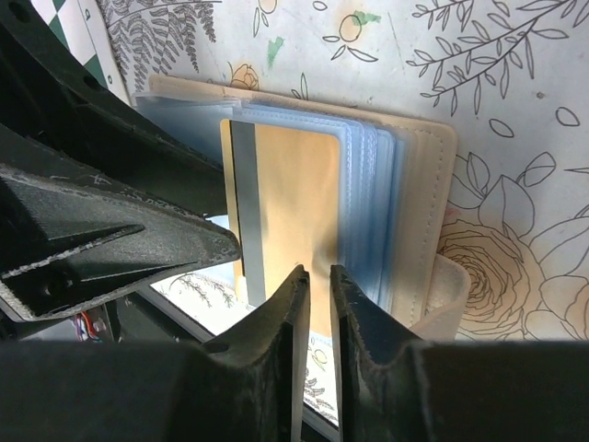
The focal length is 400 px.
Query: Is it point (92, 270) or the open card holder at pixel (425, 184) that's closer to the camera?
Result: open card holder at pixel (425, 184)
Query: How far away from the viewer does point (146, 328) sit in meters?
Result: 0.335
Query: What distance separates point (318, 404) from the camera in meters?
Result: 0.200
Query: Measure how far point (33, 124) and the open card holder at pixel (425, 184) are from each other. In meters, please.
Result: 0.148
